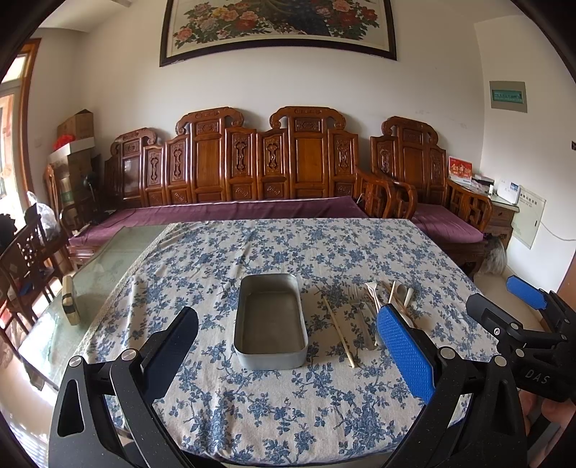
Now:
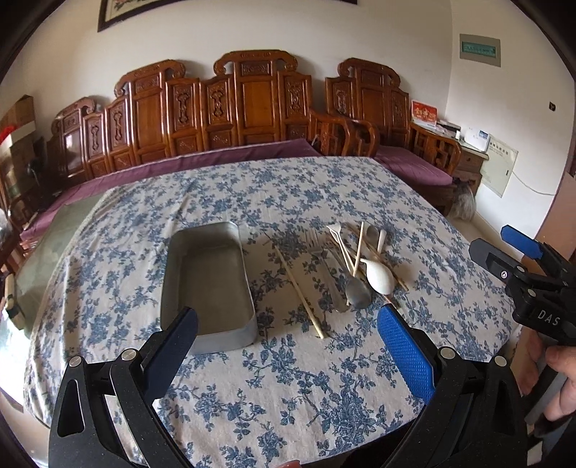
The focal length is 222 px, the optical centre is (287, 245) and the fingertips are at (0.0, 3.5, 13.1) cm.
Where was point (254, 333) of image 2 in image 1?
[303, 359]
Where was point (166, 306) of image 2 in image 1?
[235, 334]
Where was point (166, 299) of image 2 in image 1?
[236, 328]
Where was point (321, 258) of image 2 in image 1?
[358, 309]
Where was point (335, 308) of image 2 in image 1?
[365, 346]
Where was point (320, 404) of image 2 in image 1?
[345, 414]
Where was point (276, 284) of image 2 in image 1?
[322, 326]
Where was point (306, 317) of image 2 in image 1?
[343, 351]
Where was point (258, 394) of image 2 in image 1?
[300, 402]
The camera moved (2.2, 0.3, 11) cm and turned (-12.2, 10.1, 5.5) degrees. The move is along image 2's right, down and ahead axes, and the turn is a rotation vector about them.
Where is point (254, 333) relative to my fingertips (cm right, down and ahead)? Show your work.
Same point in image 1: (303, 359)
Lens distortion: too large to triangulate
Depth by eye ~ 26.2 cm
Right of the camera ~ -4.2 cm
Down from the camera ~ 11.2 cm
From the fingertips = (right, down, depth) - fingertips = (-4.2, 11.2, 26.2) - (0.0, 3.5, 13.1) = (-4.2, 7.7, 13.1) cm
Between the fingers? no
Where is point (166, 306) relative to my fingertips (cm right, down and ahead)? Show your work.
Same point in image 1: (235, 334)
Lens distortion: too large to triangulate
Depth by eye ~ 25.7 cm
Right of the camera ~ -16.2 cm
Down from the camera ~ 8.3 cm
From the fingertips = (right, down, depth) - fingertips = (-16.2, 8.3, 25.7) - (0.0, 3.5, 13.1) = (-16.2, 4.8, 12.6) cm
Between the fingers? no
